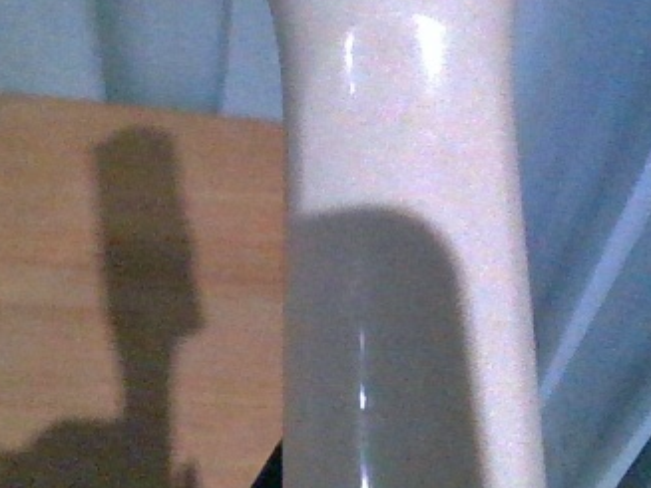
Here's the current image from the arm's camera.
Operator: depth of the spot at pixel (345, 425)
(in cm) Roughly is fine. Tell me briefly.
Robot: Roughly 7 centimeters.
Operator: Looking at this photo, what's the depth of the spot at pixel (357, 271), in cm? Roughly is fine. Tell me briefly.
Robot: Close to 7 centimeters.
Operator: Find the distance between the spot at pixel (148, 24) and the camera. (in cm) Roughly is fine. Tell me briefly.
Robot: 57 centimeters.
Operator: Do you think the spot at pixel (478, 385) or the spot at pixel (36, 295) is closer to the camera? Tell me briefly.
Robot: It's the spot at pixel (478, 385).
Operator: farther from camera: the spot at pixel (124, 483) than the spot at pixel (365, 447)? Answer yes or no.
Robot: yes
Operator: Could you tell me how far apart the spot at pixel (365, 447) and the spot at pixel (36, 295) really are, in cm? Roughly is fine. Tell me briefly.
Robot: I'd say 42 centimeters.
